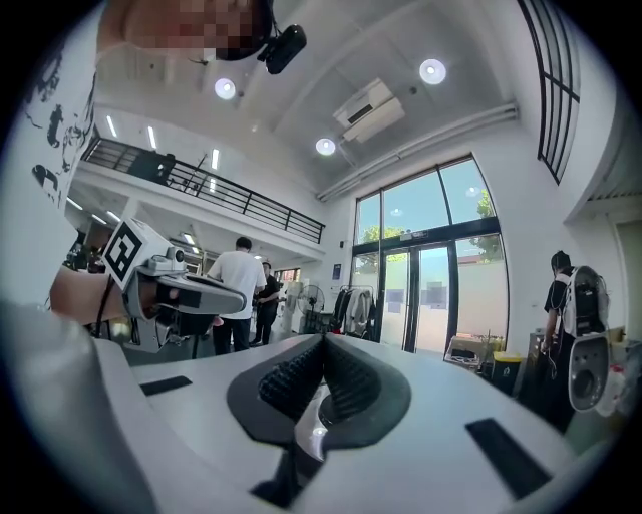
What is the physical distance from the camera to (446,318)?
2817mm

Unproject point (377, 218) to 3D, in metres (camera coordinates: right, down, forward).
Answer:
(1.952, -1.495, 5.095)

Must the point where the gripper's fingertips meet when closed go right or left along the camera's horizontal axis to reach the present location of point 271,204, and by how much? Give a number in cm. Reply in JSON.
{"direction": "left", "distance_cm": 199.8}

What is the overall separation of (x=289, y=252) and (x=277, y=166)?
12.068 ft

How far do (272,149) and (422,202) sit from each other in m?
5.992

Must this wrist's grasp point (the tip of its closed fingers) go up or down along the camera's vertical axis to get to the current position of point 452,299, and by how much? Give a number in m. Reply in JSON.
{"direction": "down", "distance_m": 0.856}

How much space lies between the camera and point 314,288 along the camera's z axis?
19.630 feet

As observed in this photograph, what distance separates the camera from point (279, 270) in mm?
9453

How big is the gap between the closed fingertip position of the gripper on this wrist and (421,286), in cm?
431.6

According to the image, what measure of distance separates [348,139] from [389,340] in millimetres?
6386

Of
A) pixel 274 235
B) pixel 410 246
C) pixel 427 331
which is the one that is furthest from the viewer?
pixel 274 235

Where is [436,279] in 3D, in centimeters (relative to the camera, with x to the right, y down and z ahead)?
(283.9, 47.7, 323.3)

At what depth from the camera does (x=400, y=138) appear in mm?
3945

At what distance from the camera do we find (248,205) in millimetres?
4944

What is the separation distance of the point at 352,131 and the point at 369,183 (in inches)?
76.84

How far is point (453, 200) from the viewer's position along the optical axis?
311.3cm

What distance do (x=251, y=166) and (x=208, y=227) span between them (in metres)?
2.945

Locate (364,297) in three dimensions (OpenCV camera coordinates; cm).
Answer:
(115.5, 102.8, 402.4)

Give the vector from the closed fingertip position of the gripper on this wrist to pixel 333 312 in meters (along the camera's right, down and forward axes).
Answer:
(0.367, 1.692, 4.776)

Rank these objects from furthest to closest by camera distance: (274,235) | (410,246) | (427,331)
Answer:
(274,235), (410,246), (427,331)

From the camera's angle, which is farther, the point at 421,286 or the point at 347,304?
the point at 347,304

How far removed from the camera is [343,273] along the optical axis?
5.299 meters

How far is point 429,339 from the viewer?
2.981 meters

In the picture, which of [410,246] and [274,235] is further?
[274,235]

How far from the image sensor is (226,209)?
4242 millimetres

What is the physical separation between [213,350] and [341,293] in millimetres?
3767

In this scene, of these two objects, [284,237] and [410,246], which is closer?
[410,246]
